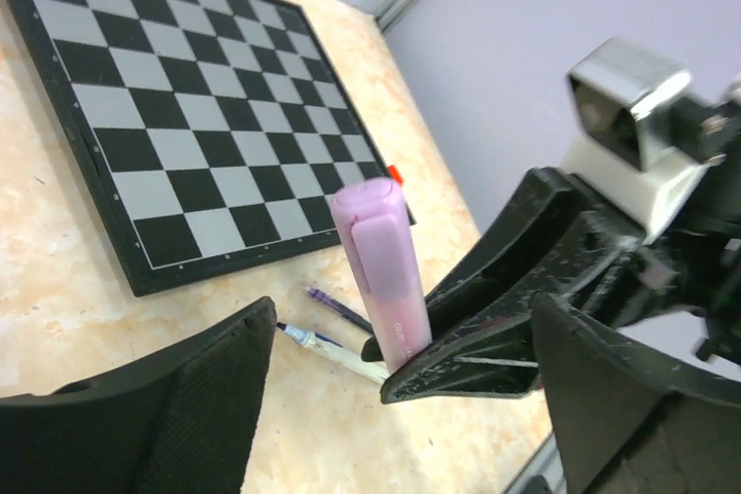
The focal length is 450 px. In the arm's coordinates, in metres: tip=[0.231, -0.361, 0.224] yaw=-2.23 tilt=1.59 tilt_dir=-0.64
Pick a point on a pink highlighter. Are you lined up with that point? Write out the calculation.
Pink highlighter: pixel (367, 206)
Where the gripper would land if lowered vertically: (180, 439)
Gap right in the picture: about -0.029 m, after correcting for the viewing angle (in raw pixels, the point is right of the landing spot)
Gap up in the picture: about 0.015 m
Picture right, in the arm's axes = (cos(yaw), sin(yaw)) = (cos(-2.23), sin(-2.23)) = (-0.612, -0.790)
Picture up, in the arm's axes = (-sin(yaw), cos(yaw)) = (0.790, -0.612)
Move = gap right * picture right + gap up * picture up = -0.029 * (-0.612, -0.790) + 0.015 * (0.790, -0.612) = (0.030, 0.014) m
Target = tip + move = (0.231, -0.361) + (0.030, 0.014) = (0.261, -0.347) m
Length of the move = sqrt(0.030^2 + 0.014^2) = 0.033 m
Lined up (within 0.02 m)? 0.033 >= 0.02, so no
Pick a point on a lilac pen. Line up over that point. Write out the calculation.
Lilac pen: pixel (316, 293)
Where the gripper would land if lowered vertically: (180, 439)
Gap right in the picture: about 0.075 m
Gap up in the picture: about 0.144 m
Picture right, in the arm's axes = (cos(yaw), sin(yaw)) = (cos(-2.23), sin(-2.23)) = (-0.612, -0.790)
Picture up, in the arm's axes = (-sin(yaw), cos(yaw)) = (0.790, -0.612)
Move = gap right * picture right + gap up * picture up = 0.075 * (-0.612, -0.790) + 0.144 * (0.790, -0.612) = (0.068, -0.147) m
Target = tip + move = (0.231, -0.361) + (0.068, -0.147) = (0.299, -0.508) m
Length of the move = sqrt(0.068^2 + (-0.147)^2) = 0.162 m
Already lined up (within 0.02 m)? 0.162 >= 0.02, so no
